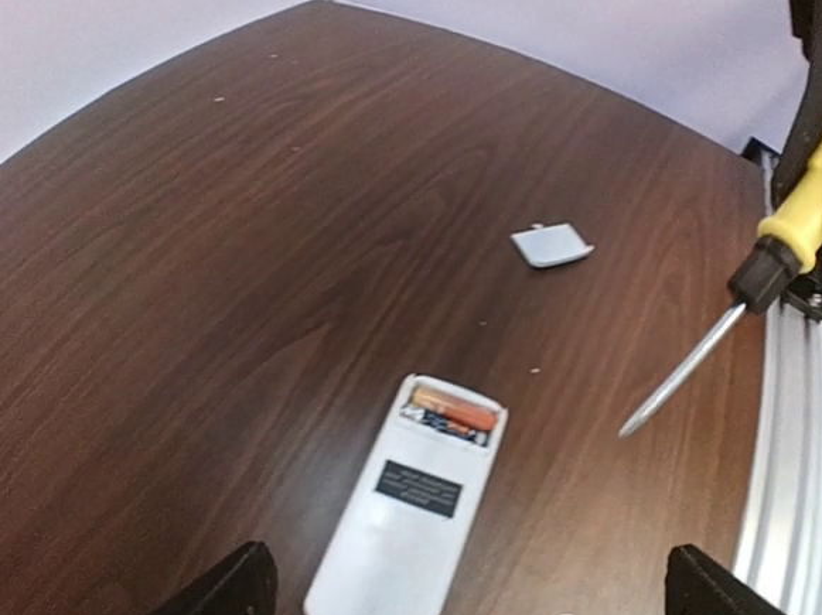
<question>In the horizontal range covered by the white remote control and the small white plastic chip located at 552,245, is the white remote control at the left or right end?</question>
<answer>left</answer>
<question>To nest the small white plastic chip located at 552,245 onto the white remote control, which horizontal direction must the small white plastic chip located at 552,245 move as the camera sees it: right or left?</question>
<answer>left</answer>
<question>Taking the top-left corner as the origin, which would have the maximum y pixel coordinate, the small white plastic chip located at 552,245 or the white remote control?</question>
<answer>the white remote control</answer>
